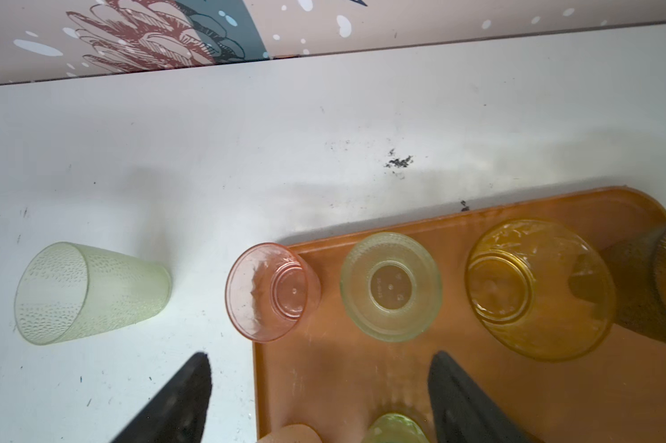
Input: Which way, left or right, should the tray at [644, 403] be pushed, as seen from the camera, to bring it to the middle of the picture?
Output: Left.
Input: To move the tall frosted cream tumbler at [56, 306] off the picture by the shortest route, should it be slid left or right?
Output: Left.
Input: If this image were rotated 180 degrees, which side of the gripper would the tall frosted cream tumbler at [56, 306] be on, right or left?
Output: Right.
